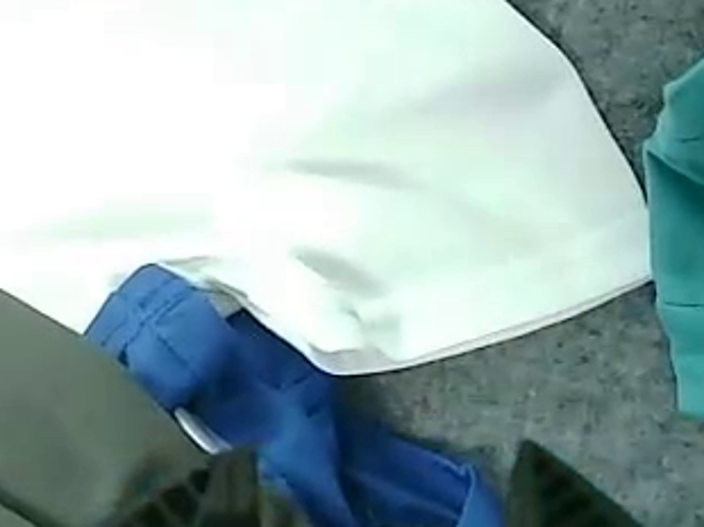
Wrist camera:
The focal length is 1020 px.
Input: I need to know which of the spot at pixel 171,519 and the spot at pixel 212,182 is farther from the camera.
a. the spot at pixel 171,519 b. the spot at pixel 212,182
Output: b
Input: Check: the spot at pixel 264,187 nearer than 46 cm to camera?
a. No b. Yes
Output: b
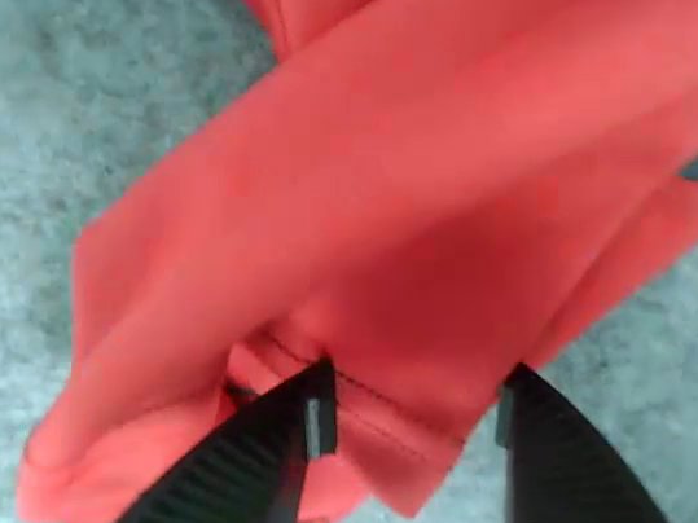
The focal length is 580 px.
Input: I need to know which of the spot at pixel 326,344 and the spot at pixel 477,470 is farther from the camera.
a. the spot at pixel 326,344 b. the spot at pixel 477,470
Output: b
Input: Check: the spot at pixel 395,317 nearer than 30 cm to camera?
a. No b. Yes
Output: b
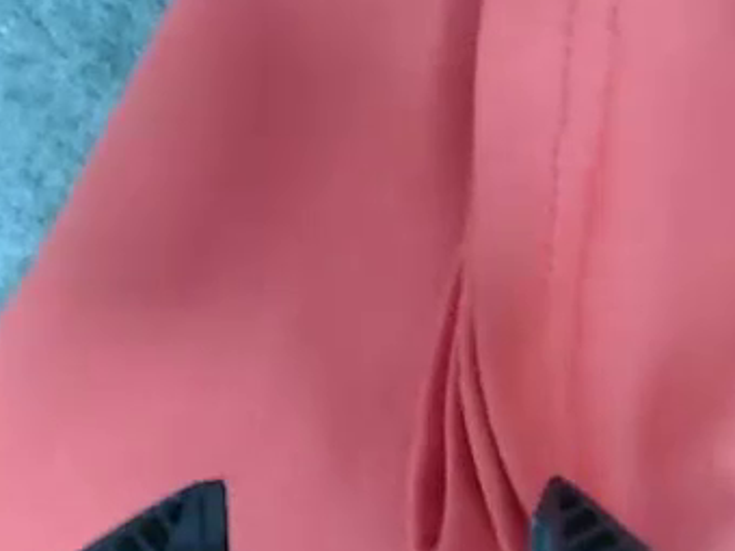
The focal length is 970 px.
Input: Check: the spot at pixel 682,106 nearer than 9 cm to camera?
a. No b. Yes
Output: a
